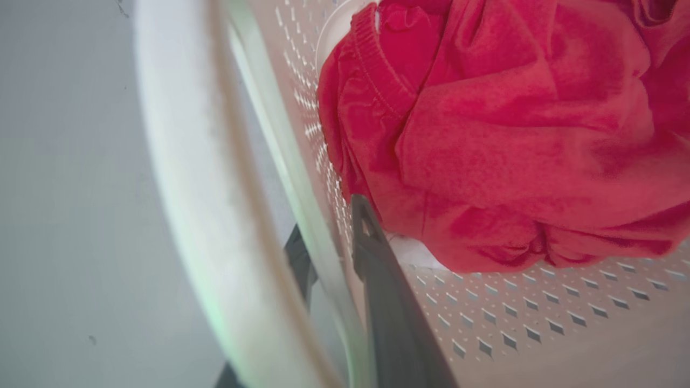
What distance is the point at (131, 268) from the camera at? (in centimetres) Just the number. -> 20.5
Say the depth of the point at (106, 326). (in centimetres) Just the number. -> 21.3
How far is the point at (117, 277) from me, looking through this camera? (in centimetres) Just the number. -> 20.6
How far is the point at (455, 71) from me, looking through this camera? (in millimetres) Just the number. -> 160
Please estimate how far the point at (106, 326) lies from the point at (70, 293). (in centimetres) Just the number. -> 4.0
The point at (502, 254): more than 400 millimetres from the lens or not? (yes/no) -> no
